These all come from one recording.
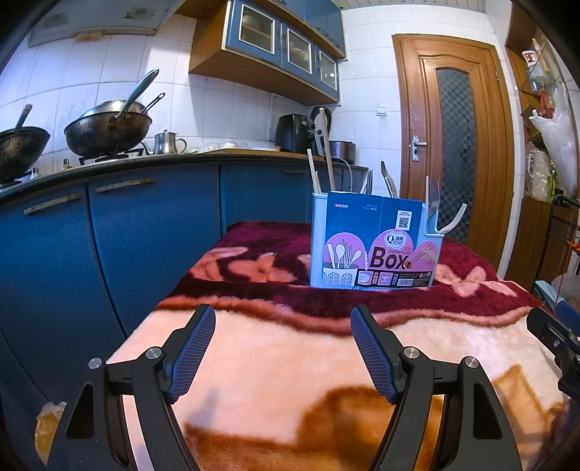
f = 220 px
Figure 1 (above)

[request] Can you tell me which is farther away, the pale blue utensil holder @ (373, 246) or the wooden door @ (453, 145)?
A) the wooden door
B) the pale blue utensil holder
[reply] A
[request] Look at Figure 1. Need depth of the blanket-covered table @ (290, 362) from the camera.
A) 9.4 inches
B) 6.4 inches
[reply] B
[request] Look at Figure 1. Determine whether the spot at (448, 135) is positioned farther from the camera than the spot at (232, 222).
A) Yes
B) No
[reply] A
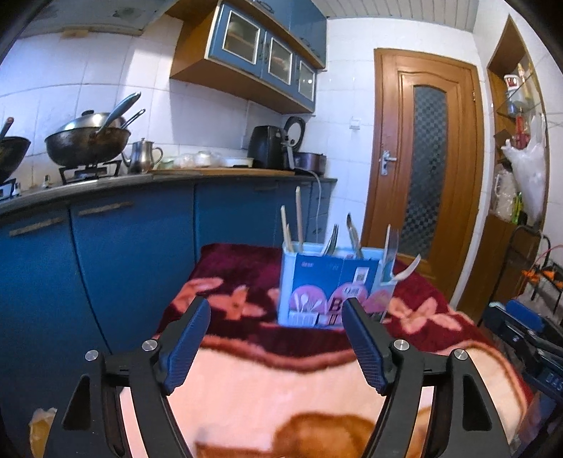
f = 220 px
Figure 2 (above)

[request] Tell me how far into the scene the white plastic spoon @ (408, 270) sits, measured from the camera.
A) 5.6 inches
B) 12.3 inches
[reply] B
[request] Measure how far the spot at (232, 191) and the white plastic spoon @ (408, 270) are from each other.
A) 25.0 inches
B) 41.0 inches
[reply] A
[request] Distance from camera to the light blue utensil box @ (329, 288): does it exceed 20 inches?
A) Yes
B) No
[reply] B
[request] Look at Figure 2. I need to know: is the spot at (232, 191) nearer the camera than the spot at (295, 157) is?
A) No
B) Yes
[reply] B
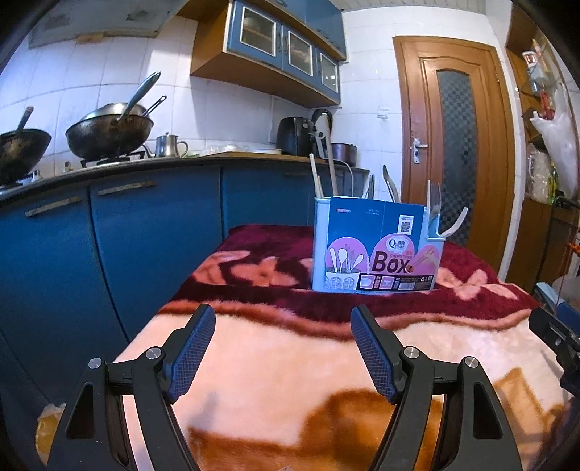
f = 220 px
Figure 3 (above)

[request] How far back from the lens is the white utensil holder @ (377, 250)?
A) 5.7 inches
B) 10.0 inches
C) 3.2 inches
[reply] B
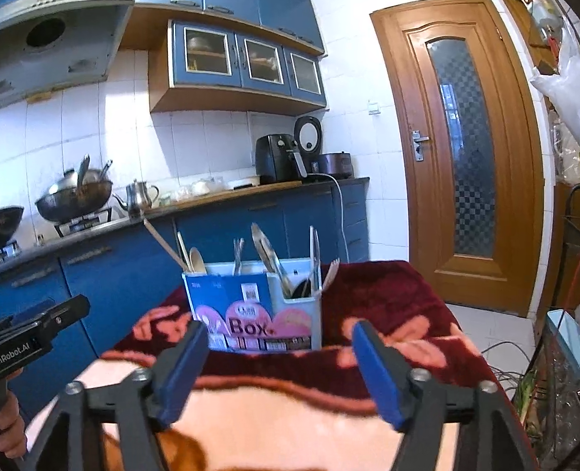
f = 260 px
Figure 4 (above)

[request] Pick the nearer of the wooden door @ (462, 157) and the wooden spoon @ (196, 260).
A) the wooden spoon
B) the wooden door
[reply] A
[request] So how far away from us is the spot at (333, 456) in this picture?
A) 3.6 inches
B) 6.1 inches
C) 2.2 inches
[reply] B
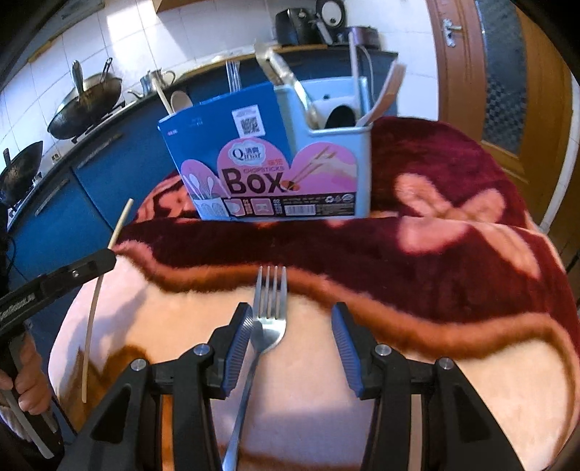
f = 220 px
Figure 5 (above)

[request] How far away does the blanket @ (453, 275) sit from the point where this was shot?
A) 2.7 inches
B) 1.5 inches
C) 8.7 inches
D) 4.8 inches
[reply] D
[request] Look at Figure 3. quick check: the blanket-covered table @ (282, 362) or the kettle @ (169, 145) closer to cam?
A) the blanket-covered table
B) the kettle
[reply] A
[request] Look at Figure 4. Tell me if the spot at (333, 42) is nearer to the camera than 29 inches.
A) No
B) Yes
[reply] A
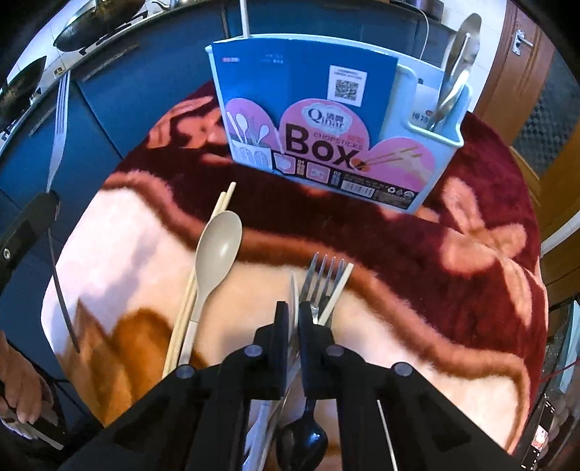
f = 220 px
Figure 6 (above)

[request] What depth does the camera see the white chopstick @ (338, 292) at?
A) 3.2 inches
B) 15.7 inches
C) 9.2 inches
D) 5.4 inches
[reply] D
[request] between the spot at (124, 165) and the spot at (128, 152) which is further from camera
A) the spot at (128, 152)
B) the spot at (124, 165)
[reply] A
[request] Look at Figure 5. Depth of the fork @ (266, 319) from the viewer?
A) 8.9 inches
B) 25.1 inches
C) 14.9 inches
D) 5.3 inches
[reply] D
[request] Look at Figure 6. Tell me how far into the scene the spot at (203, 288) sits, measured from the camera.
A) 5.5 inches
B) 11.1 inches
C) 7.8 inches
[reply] A
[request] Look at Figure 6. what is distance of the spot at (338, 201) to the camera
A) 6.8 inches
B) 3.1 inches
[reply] A
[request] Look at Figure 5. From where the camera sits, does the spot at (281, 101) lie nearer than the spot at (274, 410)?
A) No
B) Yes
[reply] A
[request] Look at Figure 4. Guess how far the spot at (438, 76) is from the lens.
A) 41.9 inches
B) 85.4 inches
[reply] A
